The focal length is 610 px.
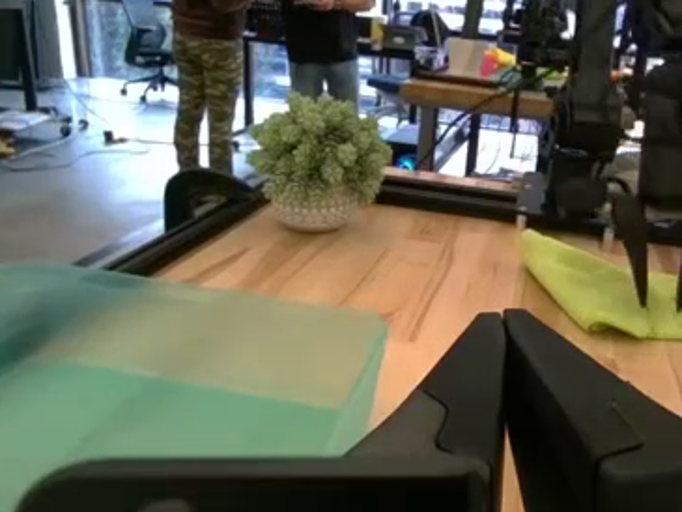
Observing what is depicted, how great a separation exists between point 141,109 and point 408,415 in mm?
5021

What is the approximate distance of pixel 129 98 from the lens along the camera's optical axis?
4848 mm

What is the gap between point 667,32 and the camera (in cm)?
44.0

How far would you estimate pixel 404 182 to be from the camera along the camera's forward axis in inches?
32.51

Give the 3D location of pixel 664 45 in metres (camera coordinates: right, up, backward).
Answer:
(0.262, 0.171, -0.450)

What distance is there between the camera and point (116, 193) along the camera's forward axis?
342.4 cm

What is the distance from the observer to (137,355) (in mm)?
431

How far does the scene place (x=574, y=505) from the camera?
2.53 inches

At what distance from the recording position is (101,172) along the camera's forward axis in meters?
3.724

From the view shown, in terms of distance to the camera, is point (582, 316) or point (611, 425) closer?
point (611, 425)

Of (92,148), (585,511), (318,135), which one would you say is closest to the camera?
(585,511)

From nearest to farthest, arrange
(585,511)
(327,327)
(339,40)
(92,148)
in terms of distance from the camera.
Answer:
(585,511) < (327,327) < (339,40) < (92,148)

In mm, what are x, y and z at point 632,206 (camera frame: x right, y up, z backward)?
(241, 41, -469)

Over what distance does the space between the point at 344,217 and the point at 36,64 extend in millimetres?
4468

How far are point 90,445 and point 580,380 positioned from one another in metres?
0.342

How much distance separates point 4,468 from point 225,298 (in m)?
0.140

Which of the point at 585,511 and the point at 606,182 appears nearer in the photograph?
the point at 585,511

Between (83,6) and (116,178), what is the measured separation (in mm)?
1827

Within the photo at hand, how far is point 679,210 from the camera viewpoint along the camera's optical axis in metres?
0.459

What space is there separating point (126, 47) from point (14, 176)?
1.605 m

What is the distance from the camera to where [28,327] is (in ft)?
1.410

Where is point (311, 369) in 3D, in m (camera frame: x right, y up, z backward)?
(-0.017, -0.070, -0.390)

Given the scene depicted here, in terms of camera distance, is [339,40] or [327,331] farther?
[339,40]
